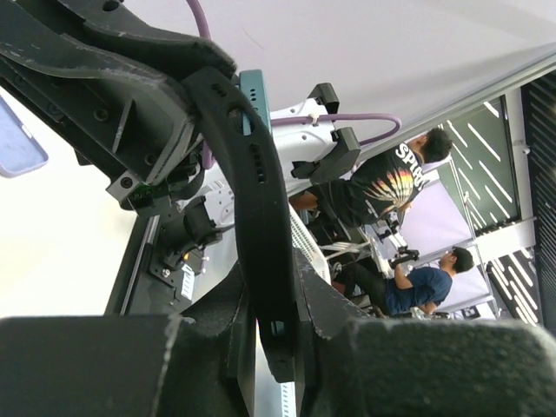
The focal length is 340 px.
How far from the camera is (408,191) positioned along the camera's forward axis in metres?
2.108

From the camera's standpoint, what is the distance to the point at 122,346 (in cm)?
3.3

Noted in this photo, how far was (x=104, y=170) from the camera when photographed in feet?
0.584

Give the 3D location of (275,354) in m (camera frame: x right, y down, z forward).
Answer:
(-0.001, 0.041, 0.100)

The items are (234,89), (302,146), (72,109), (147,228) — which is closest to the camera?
(234,89)

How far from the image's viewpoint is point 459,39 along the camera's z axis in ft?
2.408

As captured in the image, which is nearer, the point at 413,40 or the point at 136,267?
the point at 136,267

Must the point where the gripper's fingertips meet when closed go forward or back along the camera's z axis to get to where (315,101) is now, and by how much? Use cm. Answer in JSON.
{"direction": "forward", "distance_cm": 25.5}

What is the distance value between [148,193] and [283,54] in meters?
0.565

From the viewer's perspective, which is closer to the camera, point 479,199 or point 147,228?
point 147,228

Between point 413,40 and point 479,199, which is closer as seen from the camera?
point 413,40

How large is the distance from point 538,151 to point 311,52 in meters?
3.834

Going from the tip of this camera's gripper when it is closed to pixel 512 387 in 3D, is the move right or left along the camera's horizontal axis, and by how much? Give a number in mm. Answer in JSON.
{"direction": "right", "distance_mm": 22}

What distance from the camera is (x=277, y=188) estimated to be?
8.7 cm

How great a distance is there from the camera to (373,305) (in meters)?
2.999

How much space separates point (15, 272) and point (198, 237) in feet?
0.894

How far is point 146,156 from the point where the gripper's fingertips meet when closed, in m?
0.080

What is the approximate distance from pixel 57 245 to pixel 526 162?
446.0 centimetres

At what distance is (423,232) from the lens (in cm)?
396.9

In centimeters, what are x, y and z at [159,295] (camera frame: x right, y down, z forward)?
(-21.1, 14.4, 59.7)

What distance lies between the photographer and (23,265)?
16.64 inches

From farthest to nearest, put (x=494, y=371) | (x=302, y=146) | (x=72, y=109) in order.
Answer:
(x=302, y=146), (x=72, y=109), (x=494, y=371)

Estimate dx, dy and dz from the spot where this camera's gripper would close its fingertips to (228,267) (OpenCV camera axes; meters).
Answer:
(-0.125, 0.113, 0.688)

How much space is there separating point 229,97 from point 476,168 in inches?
174.15

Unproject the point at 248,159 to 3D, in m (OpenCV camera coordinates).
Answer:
(-0.008, -0.014, 0.090)

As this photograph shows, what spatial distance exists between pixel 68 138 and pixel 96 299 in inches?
15.37

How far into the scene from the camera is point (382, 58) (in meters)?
0.755
